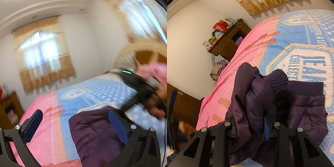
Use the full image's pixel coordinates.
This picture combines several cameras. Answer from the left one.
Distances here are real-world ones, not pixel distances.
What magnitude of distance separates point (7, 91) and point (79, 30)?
2.720 m

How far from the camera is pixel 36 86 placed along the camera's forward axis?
5.788ft

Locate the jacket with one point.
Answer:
[92,135]

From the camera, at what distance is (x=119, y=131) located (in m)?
0.075

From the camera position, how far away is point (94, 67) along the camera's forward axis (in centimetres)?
234.3

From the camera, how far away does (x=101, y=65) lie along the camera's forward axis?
242.8 cm

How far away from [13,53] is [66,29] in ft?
5.402

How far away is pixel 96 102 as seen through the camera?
646 millimetres

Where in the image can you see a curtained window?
(42, 56)

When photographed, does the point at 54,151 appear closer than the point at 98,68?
Yes

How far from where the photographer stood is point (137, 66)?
3.837ft

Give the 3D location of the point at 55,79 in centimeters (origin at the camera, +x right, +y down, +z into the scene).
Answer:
(-72.5, -10.0, 198.9)

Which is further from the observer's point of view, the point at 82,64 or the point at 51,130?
the point at 82,64

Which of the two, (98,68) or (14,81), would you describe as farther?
(98,68)

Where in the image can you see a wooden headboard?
(155, 51)

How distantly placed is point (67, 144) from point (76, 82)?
76.33 inches

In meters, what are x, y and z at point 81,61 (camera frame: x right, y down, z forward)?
(-0.043, -0.631, 2.182)

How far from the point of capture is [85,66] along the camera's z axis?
223.7 cm

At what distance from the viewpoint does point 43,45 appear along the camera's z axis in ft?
5.593

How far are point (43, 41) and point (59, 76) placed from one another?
1064 millimetres
